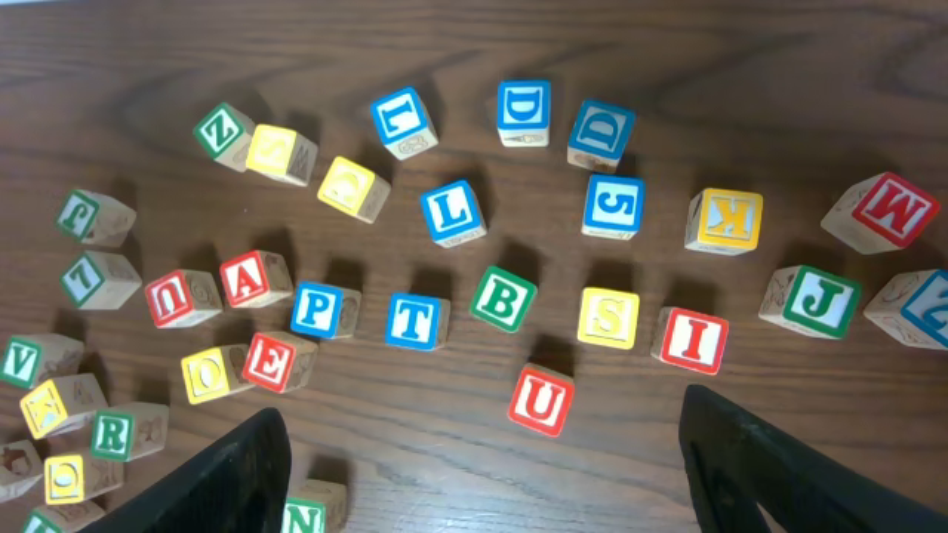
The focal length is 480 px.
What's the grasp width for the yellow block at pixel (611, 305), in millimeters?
29 millimeters

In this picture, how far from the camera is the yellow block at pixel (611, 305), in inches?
10.3 inches

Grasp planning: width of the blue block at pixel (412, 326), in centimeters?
3.0 centimeters

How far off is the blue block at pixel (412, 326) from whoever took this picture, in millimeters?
281 millimeters

